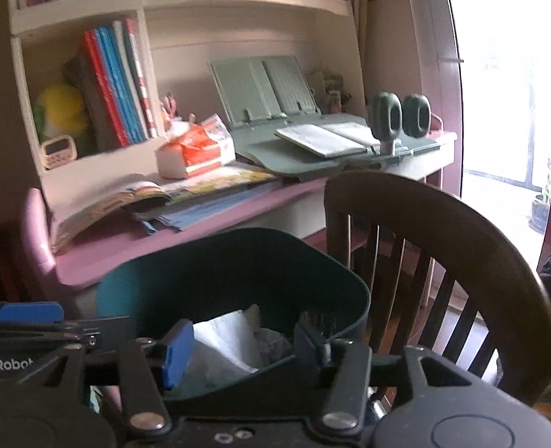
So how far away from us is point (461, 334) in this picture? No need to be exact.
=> Around 30 cm.
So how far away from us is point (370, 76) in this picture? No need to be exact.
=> Around 114 cm.
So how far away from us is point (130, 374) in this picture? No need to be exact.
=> Around 7 cm.
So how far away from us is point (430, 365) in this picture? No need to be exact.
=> Around 8 cm.
